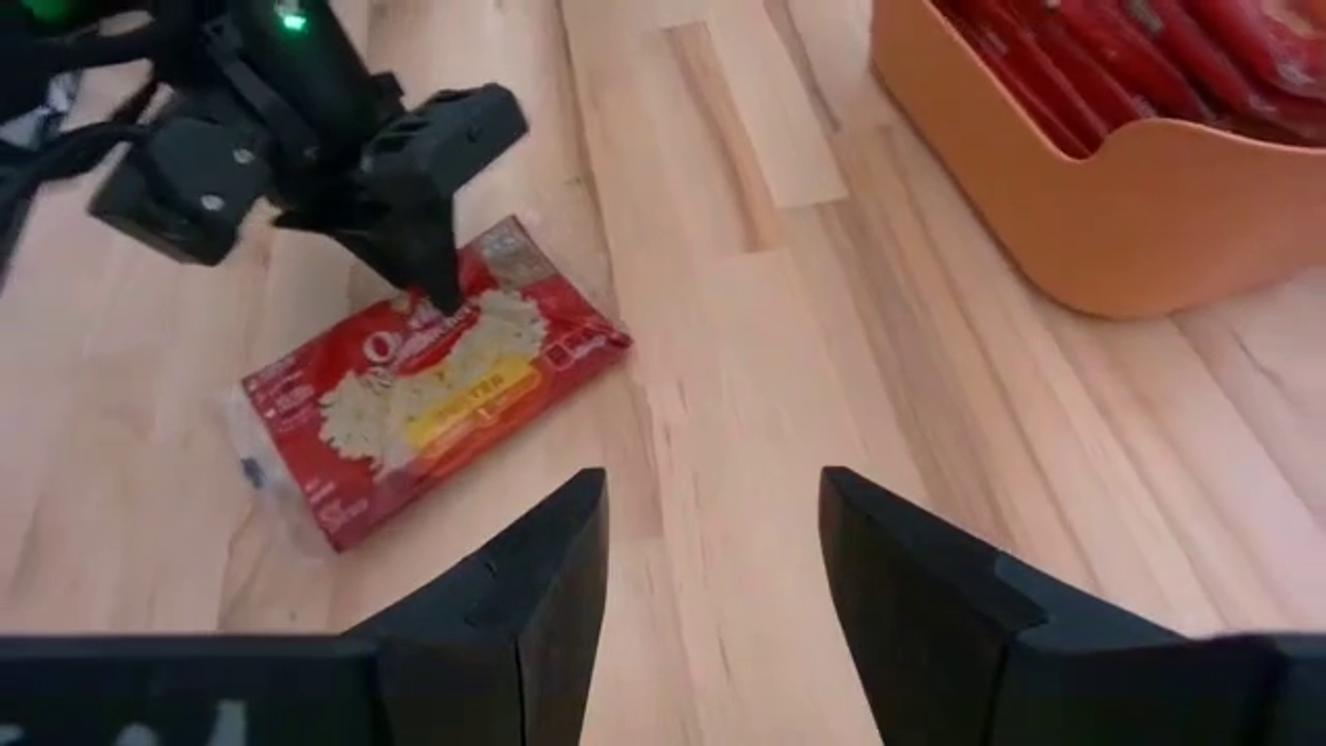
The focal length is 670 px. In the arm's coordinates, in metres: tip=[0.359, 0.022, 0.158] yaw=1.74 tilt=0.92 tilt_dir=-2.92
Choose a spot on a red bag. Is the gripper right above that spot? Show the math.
Red bag: at (1269, 32)
Spot straight below the gripper: (715, 664)
Gap right in the image ≈ 0.229 m
Gap up in the image ≈ 0.217 m
Image right, in the arm's axes = (cos(yaw), sin(yaw)) = (cos(1.74), sin(1.74)) = (-0.168, 0.986)
Image up, in the arm's axes = (-sin(yaw), cos(yaw)) = (-0.986, -0.168)
Move = gap right × image right + gap up × image up = 0.229 × (-0.168, 0.986) + 0.217 × (-0.986, -0.168) = (-0.252, 0.189) m
New position = tip + move = (0.359, 0.022) + (-0.252, 0.189) = (0.107, 0.211) m
Distance to move = √((-0.252)² + 0.189²) = 0.315 m
Lined up (within 0.02 m)? 0.315 ≥ 0.02, so no
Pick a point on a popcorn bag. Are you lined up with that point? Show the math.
Popcorn bag: at (365, 415)
Spot straight below the gripper: (715, 664)
Gap right in the image ≈ -0.152 m
Gap up in the image ≈ 0.101 m
Image right, in the arm's axes = (cos(yaw), sin(yaw)) = (cos(1.74), sin(1.74)) = (-0.168, 0.986)
Image up, in the arm's axes = (-sin(yaw), cos(yaw)) = (-0.986, -0.168)
Move = gap right × image right + gap up × image up = -0.152 × (-0.168, 0.986) + 0.101 × (-0.986, -0.168) = (-0.074, -0.167) m
New position = tip + move = (0.359, 0.022) + (-0.074, -0.167) = (0.285, -0.145) m
Distance to move = √((-0.074)² + (-0.167)²) = 0.183 m
Lined up (within 0.02 m)? 0.183 ≥ 0.02, so no
